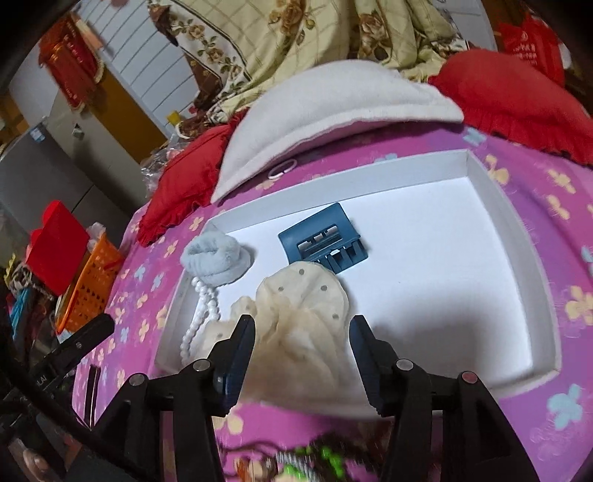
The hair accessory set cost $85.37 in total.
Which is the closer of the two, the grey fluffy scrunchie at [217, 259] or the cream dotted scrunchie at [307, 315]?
The cream dotted scrunchie is nearer.
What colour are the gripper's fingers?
The gripper's fingers are black.
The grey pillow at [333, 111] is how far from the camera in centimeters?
I'd say 26.1 cm.
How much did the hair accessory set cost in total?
The hair accessory set cost $85.37.
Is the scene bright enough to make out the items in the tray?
Yes, it is well lit.
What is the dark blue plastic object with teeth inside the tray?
It is a hair claw clip.
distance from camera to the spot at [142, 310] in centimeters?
The depth is 33.5 cm.
